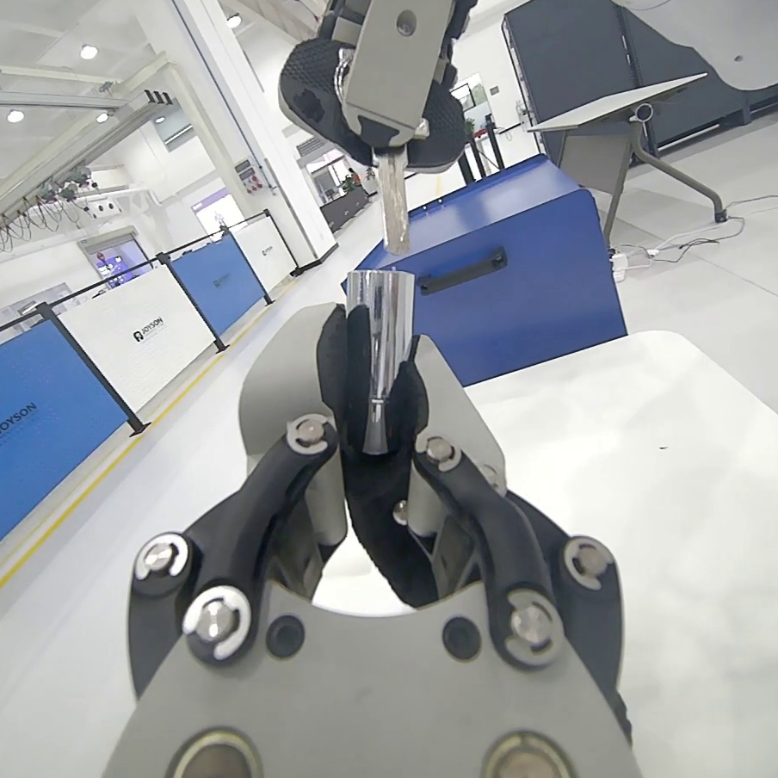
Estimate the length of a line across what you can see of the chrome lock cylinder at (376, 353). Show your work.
Real span ≈ 5.3 cm
Edges: (373, 454), (380, 270)
Apparent span = sqrt((380 - 373)^2 + (454 - 270)^2) = 184 px
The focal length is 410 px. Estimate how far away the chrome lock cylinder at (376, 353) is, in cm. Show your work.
Depth = focal length * real span / apparent span = 410 * 5.3 / 184 = 11.8 cm
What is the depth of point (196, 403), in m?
3.265
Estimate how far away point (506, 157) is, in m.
4.685
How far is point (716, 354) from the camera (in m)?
1.319
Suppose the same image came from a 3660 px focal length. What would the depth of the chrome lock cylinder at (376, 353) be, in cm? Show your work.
Depth = focal length * real span / apparent span = 3660 * 5.3 / 184 = 105.4 cm
